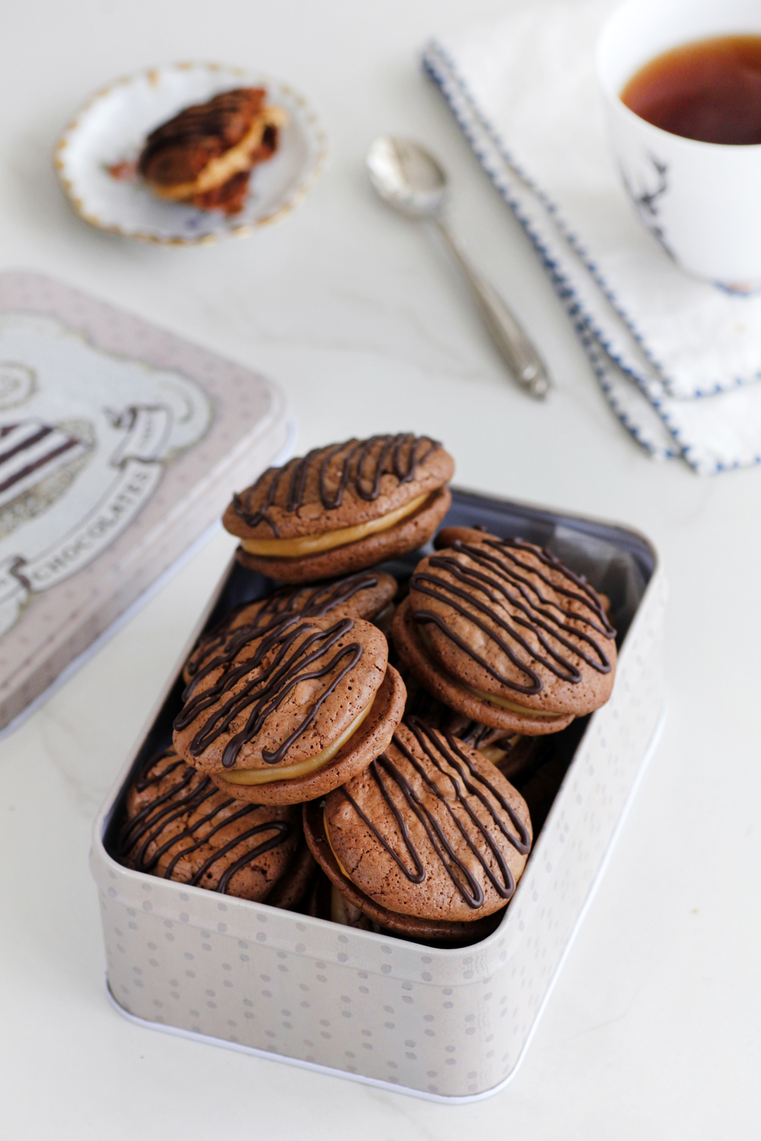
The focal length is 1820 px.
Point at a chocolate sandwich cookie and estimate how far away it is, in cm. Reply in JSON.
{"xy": [291, 710], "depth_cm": 46.3}
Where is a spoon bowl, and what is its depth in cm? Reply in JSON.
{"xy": [406, 177], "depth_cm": 72.3}
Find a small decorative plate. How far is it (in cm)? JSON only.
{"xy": [151, 109], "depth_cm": 74.6}
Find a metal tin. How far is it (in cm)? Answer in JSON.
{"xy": [370, 970], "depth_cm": 46.1}
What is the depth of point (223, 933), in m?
0.471
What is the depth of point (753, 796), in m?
0.556
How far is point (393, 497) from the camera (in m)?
0.506
